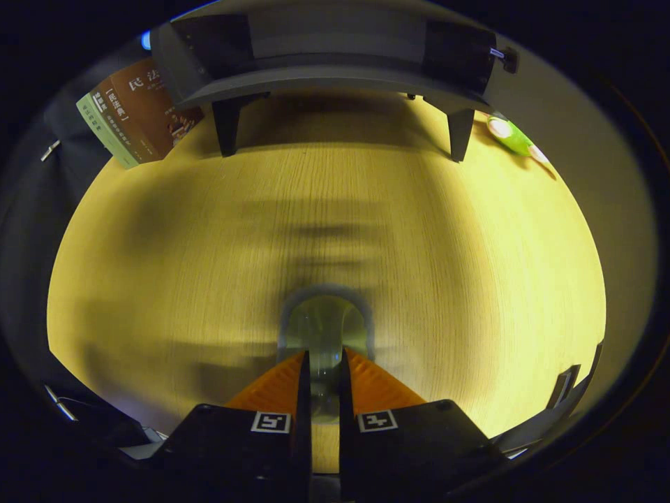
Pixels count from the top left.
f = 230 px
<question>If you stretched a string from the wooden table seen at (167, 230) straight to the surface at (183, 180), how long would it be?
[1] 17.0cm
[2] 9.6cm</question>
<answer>[2] 9.6cm</answer>
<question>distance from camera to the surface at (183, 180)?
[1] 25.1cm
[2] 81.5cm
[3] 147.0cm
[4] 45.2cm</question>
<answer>[1] 25.1cm</answer>
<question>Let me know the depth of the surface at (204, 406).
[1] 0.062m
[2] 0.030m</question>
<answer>[1] 0.062m</answer>
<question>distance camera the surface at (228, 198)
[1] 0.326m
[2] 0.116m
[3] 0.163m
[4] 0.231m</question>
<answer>[4] 0.231m</answer>
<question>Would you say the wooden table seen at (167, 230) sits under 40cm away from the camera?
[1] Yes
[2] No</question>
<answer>[1] Yes</answer>
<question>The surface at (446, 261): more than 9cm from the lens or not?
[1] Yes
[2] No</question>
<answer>[1] Yes</answer>
